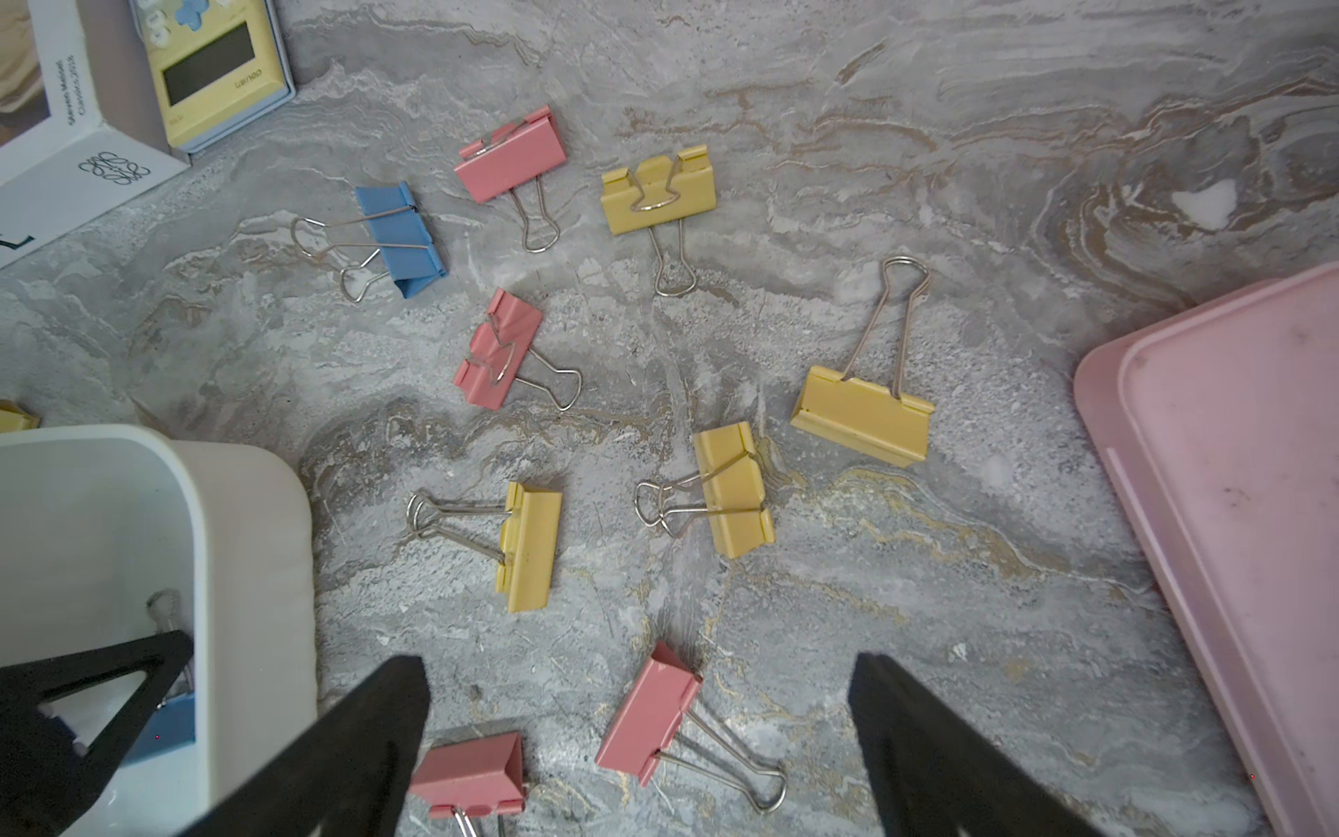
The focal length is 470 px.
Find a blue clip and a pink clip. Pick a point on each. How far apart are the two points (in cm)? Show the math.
Blue clip: at (402, 242), depth ≈ 23.5 cm
Pink clip: at (523, 149), depth ≈ 22.3 cm
Offset across the image ≈ 7.4 cm
Depth offset = 23.5 - 22.3 = 1.2 cm
Distance = √(offset across the image² + depth offset²) = √(7.4² + 1.2²) = 7.5 cm
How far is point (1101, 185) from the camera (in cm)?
19.5
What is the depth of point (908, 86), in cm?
20.9
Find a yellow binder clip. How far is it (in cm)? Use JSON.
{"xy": [848, 411], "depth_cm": 19.5}
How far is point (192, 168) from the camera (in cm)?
27.6
